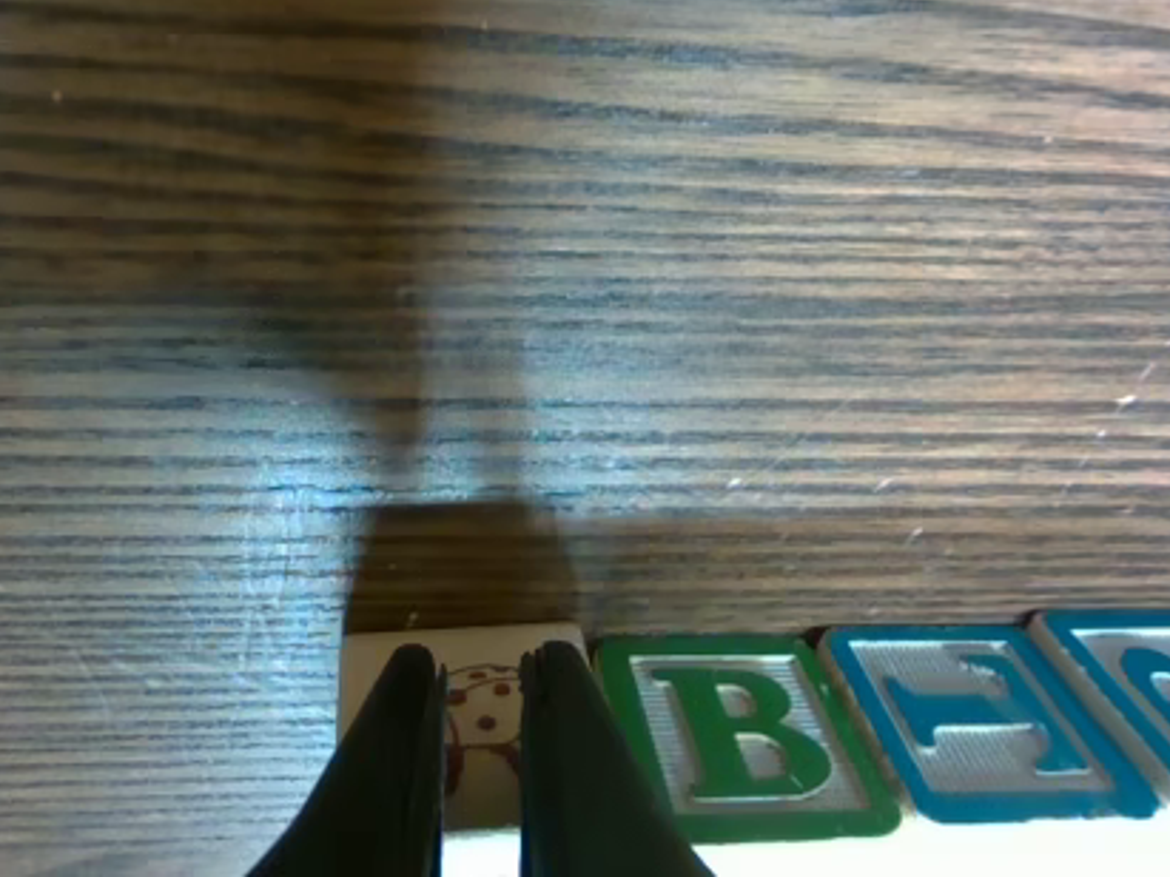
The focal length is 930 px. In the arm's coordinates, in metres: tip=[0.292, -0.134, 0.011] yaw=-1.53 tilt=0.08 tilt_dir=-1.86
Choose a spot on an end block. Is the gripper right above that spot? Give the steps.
End block: at (473, 704)
Spot straight below the gripper: (450, 564)
Offset right in the picture: about 0.002 m
Offset up in the picture: about -0.007 m
Picture right, in the arm's axes = (cos(yaw), sin(yaw)) = (cos(-1.53), sin(-1.53)) = (0.041, -0.999)
Picture up, in the arm's axes = (-sin(yaw), cos(yaw)) = (0.999, 0.041)
Move = offset right * picture right + offset up * picture up = 0.002 * (0.041, -0.999) + (-0.007) * (0.999, 0.041) = (-0.007, -0.002) m
New position = tip + move = (0.292, -0.134) + (-0.007, -0.002) = (0.285, -0.136) m
Distance to move = sqrt((-0.007)^2 + (-0.002)^2) = 0.007 m
Lined up (within 0.02 m)? 0.007 < 0.02, so yes
